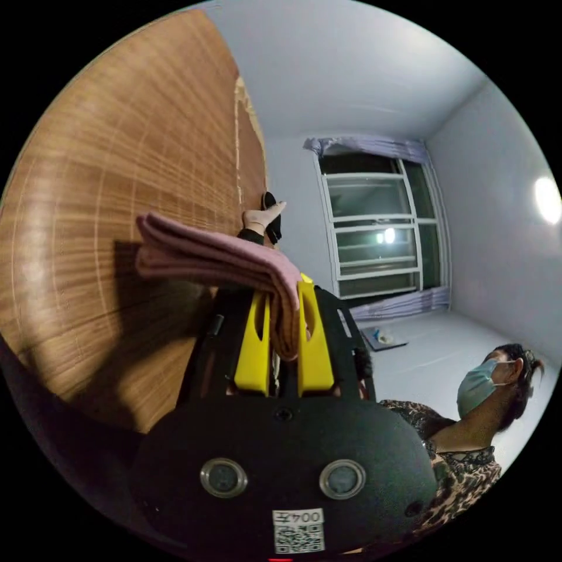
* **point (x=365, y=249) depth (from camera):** 2.36 meters
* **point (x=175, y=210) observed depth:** 0.32 meters
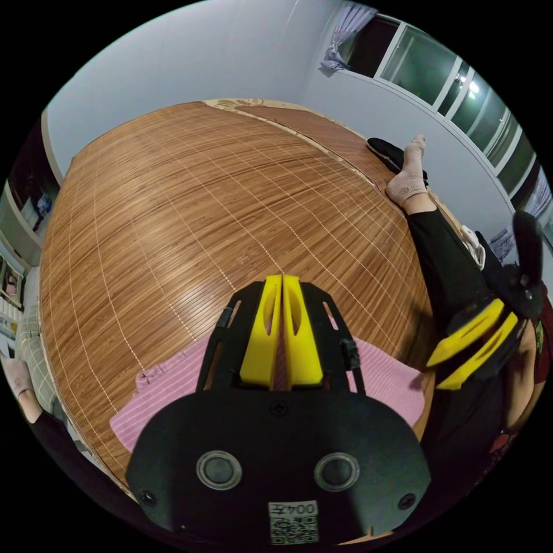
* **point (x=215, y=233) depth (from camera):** 0.22 meters
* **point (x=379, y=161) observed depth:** 0.58 meters
